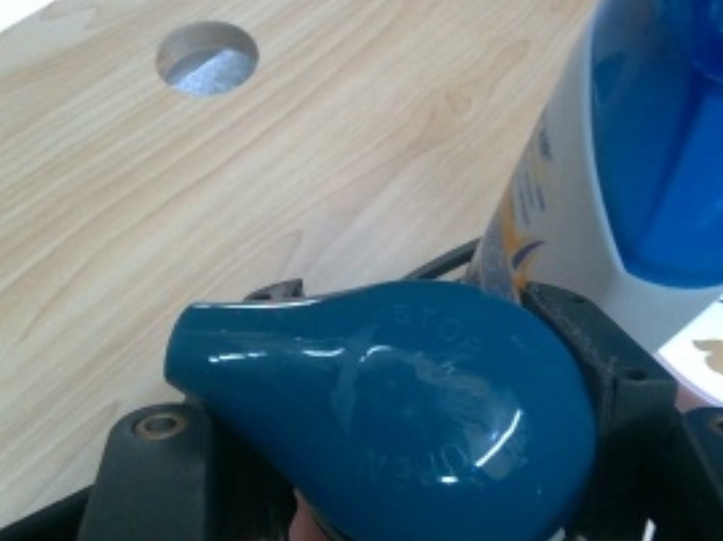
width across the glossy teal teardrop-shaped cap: 4.5 cm
